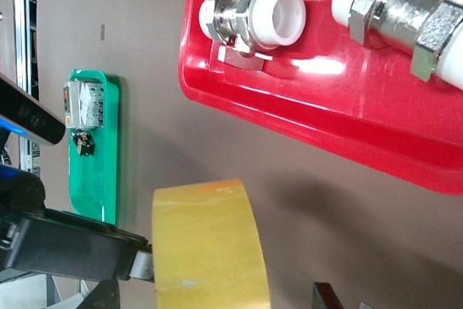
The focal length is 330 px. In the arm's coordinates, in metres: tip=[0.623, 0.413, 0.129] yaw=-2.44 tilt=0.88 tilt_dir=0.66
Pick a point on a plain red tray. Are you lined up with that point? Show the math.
Plain red tray: at (350, 100)
Where the gripper would land if lowered vertically: (219, 289)
Error right in the picture ≈ -0.008 m (as if seen from straight overhead; perspective puts the point's pixel right of the landing spot)
Error up in the picture ≈ 0.104 m
Picture right, in the arm's axes = (cos(yaw), sin(yaw)) = (cos(-2.44), sin(-2.44)) = (-0.764, -0.645)
Picture up, in the arm's axes = (-sin(yaw), cos(yaw)) = (0.645, -0.764)
Move = error right * picture right + error up * picture up = -0.008 * (-0.764, -0.645) + 0.104 * (0.645, -0.764) = (0.073, -0.074) m
Goal = tip + move = (0.623, 0.413) + (0.073, -0.074) = (0.696, 0.339) m
Length of the move = sqrt(0.073^2 + (-0.074)^2) = 0.104 m
Lined up (within 0.02 m)? 0.104 >= 0.02, so no
